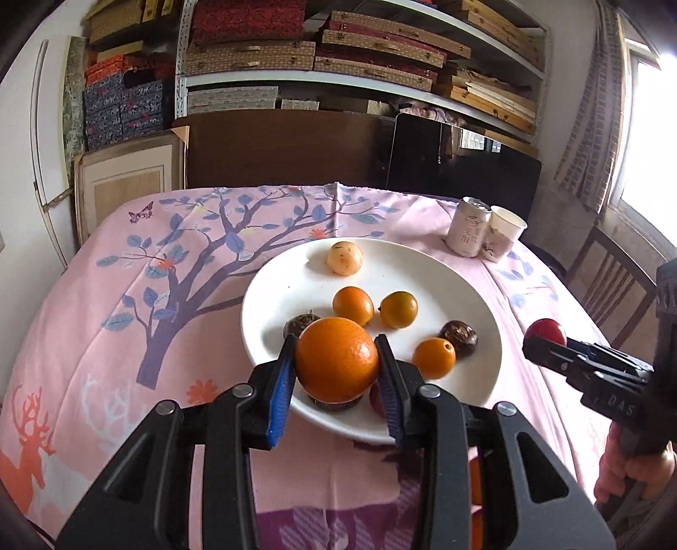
Prompt: checking depth order, the orange located at (337, 360) or the white plate located at (474, 296) nearer the camera?
Response: The orange

Prompt: checking depth order, the spot at pixel (156, 180) or the spot at pixel (493, 329) nearer the camera?
Response: The spot at pixel (493, 329)

Prompt: checking depth order, the spot at pixel (417, 207) or the spot at pixel (137, 377) nearer the camera?
Response: The spot at pixel (137, 377)

Prompt: checking depth order, the spot at pixel (123, 250) or the spot at pixel (193, 417) nearer the camera?
Response: The spot at pixel (193, 417)

Prompt: Depth of the spot at pixel (523, 299) from the viewer?
Response: 32.5 centimeters

Prompt: Now find how far the spot at pixel (137, 377) is from the white plate located at (474, 296).
Response: 36.3 centimeters

